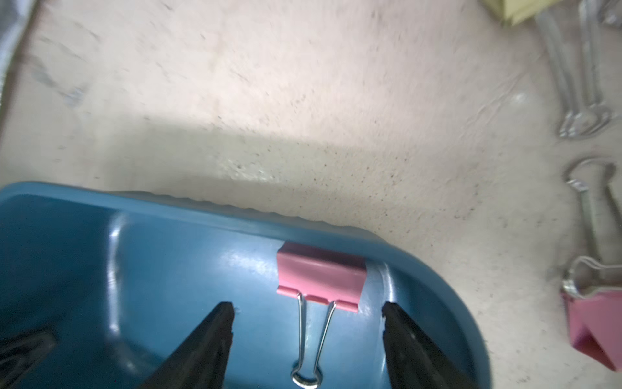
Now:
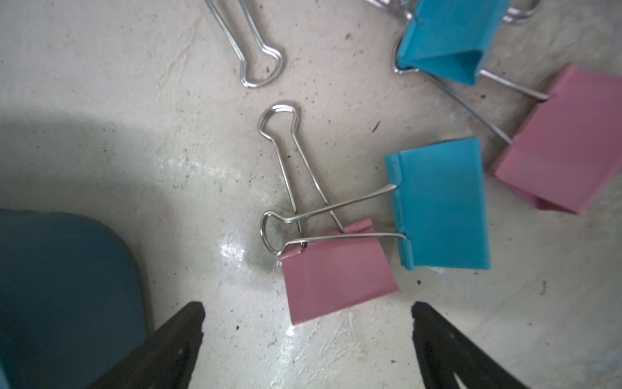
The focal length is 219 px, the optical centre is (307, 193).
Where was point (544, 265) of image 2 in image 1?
out of view
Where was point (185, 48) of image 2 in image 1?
[501, 96]
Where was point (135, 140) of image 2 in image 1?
[426, 170]
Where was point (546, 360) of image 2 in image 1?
out of view
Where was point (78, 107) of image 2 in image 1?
[376, 136]
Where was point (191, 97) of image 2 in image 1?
[496, 139]
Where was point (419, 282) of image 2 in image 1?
out of view
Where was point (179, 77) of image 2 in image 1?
[488, 121]
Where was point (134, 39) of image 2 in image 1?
[450, 84]
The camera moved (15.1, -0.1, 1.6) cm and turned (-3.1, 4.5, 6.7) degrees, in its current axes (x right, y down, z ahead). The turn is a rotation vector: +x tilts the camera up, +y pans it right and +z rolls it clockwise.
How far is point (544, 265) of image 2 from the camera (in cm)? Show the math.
Same point in image 1: out of view, so can't triangulate
Estimated depth: about 11.1 cm
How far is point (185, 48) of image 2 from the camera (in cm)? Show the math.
Same point in image 1: (501, 96)
Lens distortion: small, but non-square pixels can throw off triangulation
Estimated depth: about 10.9 cm
